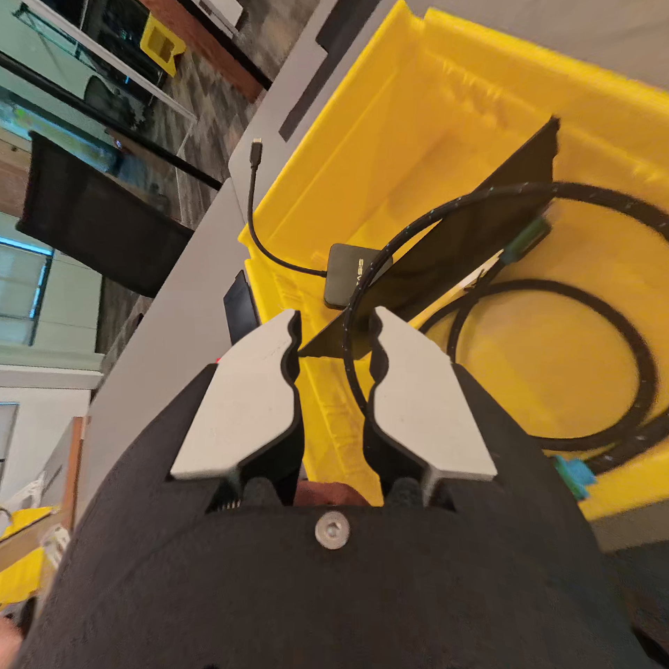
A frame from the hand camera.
The yellow plastic bin at [416, 119] is at a depth of 24.5 cm.
Taking depth into account, the spot at [405, 318] and the yellow plastic bin at [416, 119] are 17.5 cm apart.
In this image, the depth of the spot at [229, 129] is roughly 256.4 cm.
The depth of the spot at [145, 321] minus the depth of the spot at [207, 285] comes out to 25.6 cm.
Seen from the camera, the spot at [461, 240] lies at a depth of 17.9 cm.
In this photo, of the spot at [231, 26] and the spot at [405, 318], the one closer to the camera is the spot at [405, 318].
Seen from the camera, the spot at [223, 17] lies at a depth of 273.7 cm.
